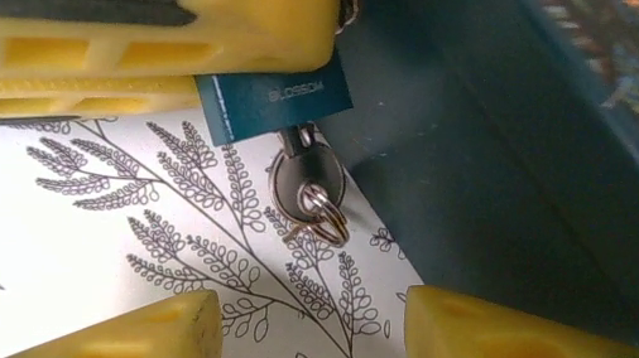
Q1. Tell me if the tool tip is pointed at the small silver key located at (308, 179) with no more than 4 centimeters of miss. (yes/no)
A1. yes

